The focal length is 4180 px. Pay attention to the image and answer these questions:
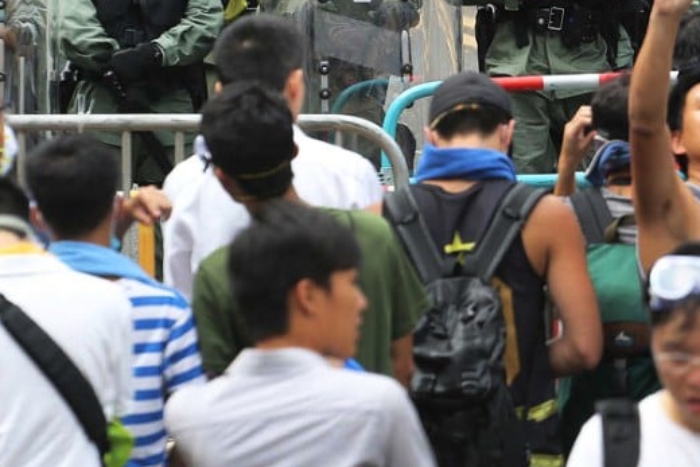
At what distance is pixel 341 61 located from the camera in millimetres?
16453

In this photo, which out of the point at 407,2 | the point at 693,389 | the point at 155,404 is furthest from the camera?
the point at 407,2

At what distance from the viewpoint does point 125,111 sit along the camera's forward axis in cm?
1681

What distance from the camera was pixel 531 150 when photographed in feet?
52.7

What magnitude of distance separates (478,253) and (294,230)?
1517mm

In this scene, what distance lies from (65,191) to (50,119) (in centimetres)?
297

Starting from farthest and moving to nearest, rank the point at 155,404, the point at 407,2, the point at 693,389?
the point at 407,2 > the point at 155,404 > the point at 693,389

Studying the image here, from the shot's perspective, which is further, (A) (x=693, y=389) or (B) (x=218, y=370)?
(B) (x=218, y=370)

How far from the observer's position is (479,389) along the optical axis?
9062 millimetres

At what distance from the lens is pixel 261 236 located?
312 inches

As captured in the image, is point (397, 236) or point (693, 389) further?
point (397, 236)

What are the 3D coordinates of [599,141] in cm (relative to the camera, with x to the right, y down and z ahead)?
(75, -27, 1249)

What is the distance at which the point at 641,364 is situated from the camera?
9.71m

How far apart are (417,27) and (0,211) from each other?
26.2 feet

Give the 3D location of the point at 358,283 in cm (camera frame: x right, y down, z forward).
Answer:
(2, 10, 878)

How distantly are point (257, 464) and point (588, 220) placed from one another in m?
2.31

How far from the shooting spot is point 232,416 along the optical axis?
25.7 feet

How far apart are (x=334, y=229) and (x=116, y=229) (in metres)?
1.77

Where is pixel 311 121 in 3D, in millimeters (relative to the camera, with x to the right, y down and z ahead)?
(-106, -309, 11572)

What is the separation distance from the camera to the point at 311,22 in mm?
16521

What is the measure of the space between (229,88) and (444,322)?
711 millimetres

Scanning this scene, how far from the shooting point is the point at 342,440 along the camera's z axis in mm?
7702

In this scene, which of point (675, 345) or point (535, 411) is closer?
point (675, 345)
